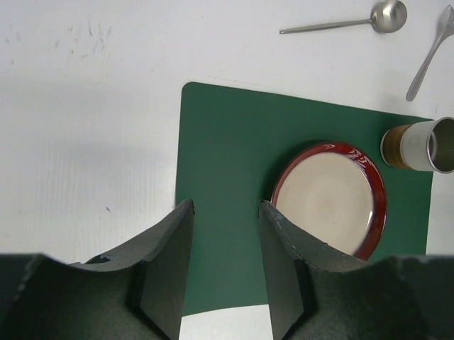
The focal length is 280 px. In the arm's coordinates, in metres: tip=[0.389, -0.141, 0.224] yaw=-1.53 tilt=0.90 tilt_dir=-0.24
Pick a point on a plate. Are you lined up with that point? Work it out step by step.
Plate: pixel (330, 191)
Where the gripper would land if it went straight down: (172, 183)
Gap right in the image ≈ 0.227 m
Gap up in the image ≈ -0.017 m
Image right, in the arm's axes = (cos(yaw), sin(yaw)) = (cos(-1.53), sin(-1.53)) = (0.041, -0.999)
Image up, in the arm's axes = (-sin(yaw), cos(yaw)) = (0.999, 0.041)
Move = gap right · image right + gap up · image up = 0.227 · (0.041, -0.999) + (-0.017) · (0.999, 0.041) = (-0.008, -0.227) m
New position = tip + move = (0.389, -0.141) + (-0.008, -0.227) = (0.381, -0.368) m
Length of the move = √((-0.008)² + (-0.227)²) = 0.227 m
Lined up (within 0.02 m)? 0.227 ≥ 0.02, so no
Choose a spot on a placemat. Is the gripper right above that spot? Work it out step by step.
Placemat: pixel (240, 134)
Where the gripper would land if it went straight down: (172, 183)
Gap right in the image ≈ 0.090 m
Gap up in the image ≈ 0.062 m
Image right, in the arm's axes = (cos(yaw), sin(yaw)) = (cos(-1.53), sin(-1.53)) = (0.041, -0.999)
Image up, in the arm's axes = (-sin(yaw), cos(yaw)) = (0.999, 0.041)
Move = gap right · image right + gap up · image up = 0.090 · (0.041, -0.999) + 0.062 · (0.999, 0.041) = (0.066, -0.087) m
New position = tip + move = (0.389, -0.141) + (0.066, -0.087) = (0.455, -0.228) m
Length of the move = √(0.066² + (-0.087)²) = 0.109 m
Lined up (within 0.02 m)? 0.109 ≥ 0.02, so no
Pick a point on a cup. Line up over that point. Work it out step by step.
Cup: pixel (421, 146)
Where the gripper would land if it went straight down: (172, 183)
Gap right in the image ≈ 0.321 m
Gap up in the image ≈ 0.046 m
Image right, in the arm's axes = (cos(yaw), sin(yaw)) = (cos(-1.53), sin(-1.53)) = (0.041, -0.999)
Image up, in the arm's axes = (-sin(yaw), cos(yaw)) = (0.999, 0.041)
Move = gap right · image right + gap up · image up = 0.321 · (0.041, -0.999) + 0.046 · (0.999, 0.041) = (0.059, -0.319) m
New position = tip + move = (0.389, -0.141) + (0.059, -0.319) = (0.448, -0.460) m
Length of the move = √(0.059² + (-0.319)²) = 0.324 m
Already lined up (within 0.02 m)? 0.324 ≥ 0.02, so no
